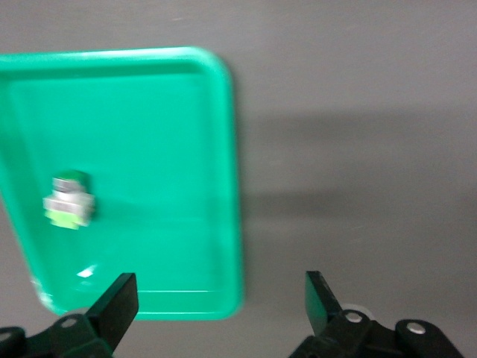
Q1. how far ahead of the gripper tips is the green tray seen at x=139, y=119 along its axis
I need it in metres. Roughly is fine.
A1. 0.16

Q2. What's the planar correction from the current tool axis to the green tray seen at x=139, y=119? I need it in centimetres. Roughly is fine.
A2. left: 10, up: 12

